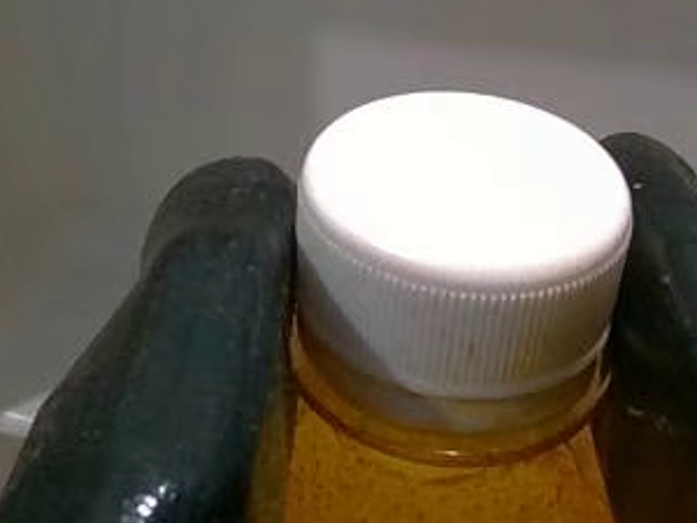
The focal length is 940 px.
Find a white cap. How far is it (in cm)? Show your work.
Location: (461, 215)
Edges: (298, 246), (626, 246)
Size in pixels = 626 - 298 = 328 px
Physical size: about 2.5 cm
Distance from the camera = focal length * physical size / size in pixels = 940 * 2.5 / 328 = 7.2 cm
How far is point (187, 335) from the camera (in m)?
0.064
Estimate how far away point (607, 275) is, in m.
0.071
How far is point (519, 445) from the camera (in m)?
0.074
